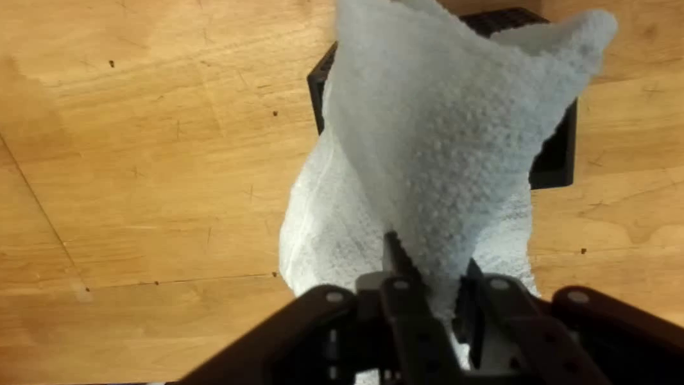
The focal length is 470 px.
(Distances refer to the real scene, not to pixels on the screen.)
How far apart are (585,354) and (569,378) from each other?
0.40 inches

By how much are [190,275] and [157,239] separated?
5.2cm

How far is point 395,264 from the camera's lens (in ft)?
0.472

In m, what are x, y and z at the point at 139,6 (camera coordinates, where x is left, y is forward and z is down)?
(0.160, 0.374, -0.147)

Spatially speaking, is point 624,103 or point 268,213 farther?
point 268,213

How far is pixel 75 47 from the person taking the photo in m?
0.396

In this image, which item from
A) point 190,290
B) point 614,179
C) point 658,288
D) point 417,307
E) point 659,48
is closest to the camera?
point 417,307

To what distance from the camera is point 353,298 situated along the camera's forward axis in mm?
122

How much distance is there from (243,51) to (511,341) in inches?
13.18

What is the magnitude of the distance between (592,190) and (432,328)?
0.354 meters

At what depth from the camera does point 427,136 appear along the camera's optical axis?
0.461ft

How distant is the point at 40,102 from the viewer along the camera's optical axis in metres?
0.423

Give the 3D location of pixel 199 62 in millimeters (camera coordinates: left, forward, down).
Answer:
(117, 388, -107)

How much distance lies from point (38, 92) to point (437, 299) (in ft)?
1.393

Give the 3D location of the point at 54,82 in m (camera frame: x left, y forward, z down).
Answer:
(0.252, 0.413, -0.097)

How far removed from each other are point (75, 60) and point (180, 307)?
27.0 cm

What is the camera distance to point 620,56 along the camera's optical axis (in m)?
0.347

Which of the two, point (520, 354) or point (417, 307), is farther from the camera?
point (417, 307)

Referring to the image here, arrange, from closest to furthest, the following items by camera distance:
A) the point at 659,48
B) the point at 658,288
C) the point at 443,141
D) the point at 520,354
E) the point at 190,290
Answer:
the point at 520,354
the point at 443,141
the point at 659,48
the point at 658,288
the point at 190,290

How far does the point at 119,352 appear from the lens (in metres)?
0.562

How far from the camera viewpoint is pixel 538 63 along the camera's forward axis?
129 millimetres

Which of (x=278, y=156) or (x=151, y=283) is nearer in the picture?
(x=278, y=156)

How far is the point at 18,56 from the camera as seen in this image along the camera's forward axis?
15.99 inches
